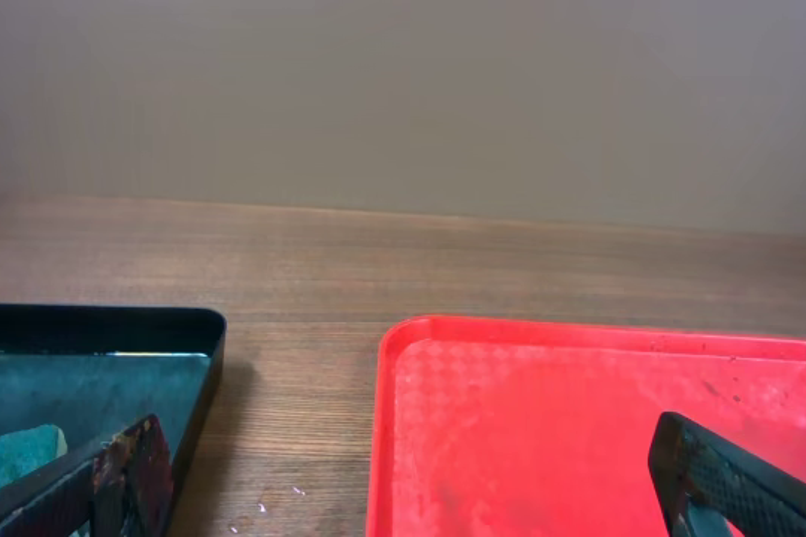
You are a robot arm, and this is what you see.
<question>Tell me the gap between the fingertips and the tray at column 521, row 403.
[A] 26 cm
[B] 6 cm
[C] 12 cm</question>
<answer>A</answer>
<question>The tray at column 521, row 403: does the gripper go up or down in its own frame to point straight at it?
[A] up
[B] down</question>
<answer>B</answer>
